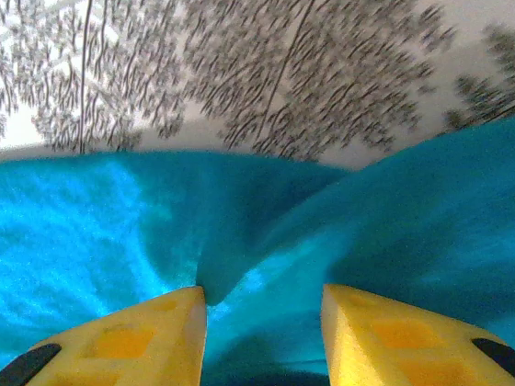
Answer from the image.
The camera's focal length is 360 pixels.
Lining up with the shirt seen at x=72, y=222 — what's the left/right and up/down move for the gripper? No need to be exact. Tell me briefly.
About 2 in left and 0 in up.

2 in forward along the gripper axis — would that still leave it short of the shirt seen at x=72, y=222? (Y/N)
N

